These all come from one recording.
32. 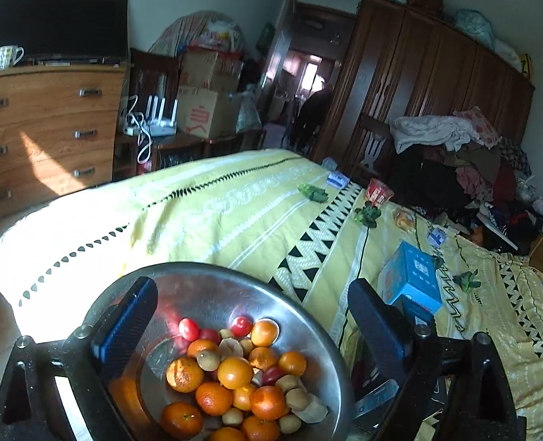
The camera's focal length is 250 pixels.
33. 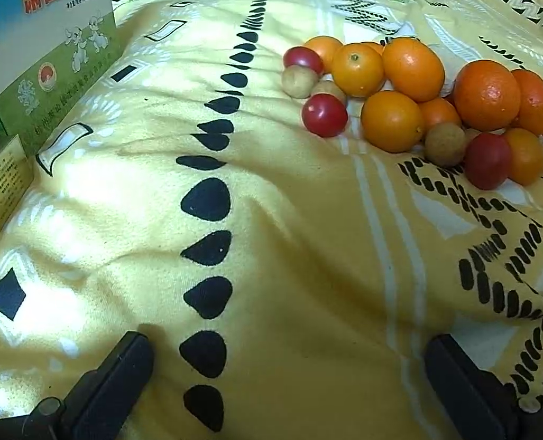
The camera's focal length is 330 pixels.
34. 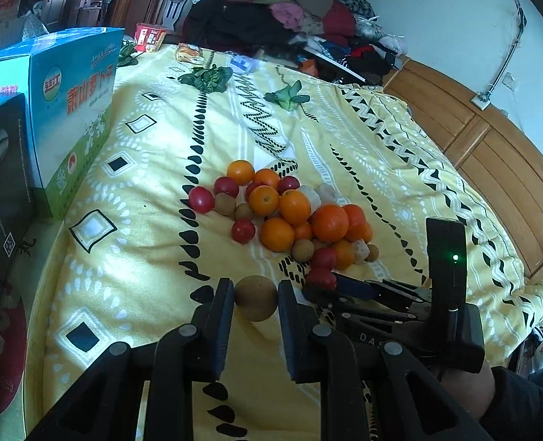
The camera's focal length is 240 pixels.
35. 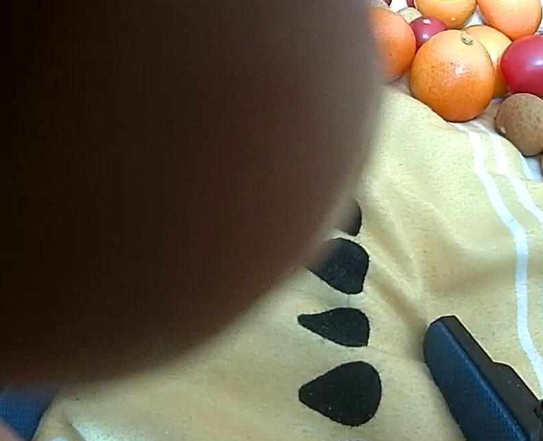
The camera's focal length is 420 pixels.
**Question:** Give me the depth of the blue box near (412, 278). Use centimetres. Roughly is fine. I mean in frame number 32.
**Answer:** 34

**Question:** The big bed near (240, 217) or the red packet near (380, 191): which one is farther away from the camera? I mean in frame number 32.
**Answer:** red packet

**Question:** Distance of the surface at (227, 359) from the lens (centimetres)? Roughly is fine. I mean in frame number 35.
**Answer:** 9

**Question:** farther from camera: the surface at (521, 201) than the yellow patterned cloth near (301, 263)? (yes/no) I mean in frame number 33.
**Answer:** yes

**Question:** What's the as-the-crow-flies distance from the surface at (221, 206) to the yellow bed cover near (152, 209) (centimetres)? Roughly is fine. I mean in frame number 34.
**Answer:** 8

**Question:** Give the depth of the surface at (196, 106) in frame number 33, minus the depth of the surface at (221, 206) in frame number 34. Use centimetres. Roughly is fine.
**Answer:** -8

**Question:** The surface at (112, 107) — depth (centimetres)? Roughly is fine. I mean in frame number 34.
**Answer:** 28

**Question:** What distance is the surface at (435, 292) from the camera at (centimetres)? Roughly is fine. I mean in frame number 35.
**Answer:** 11

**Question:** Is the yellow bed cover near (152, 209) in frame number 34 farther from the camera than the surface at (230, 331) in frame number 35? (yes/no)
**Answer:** yes

